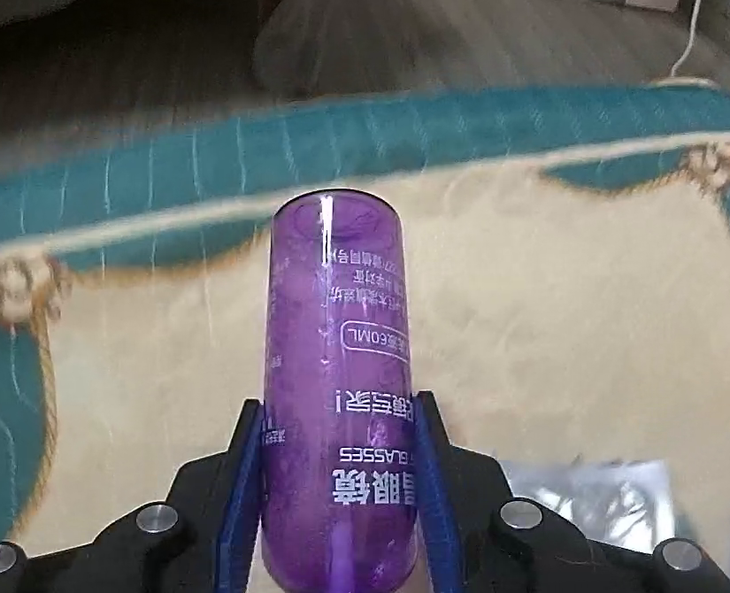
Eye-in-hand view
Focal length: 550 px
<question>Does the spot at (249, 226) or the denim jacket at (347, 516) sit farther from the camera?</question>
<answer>There isn't a denim jacket in this view.</answer>
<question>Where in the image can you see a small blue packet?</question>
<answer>I don't see a small blue packet.</answer>
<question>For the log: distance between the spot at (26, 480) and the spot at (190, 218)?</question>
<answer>Around 4.4 inches.</answer>
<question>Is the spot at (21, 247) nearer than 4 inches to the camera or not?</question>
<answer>no</answer>
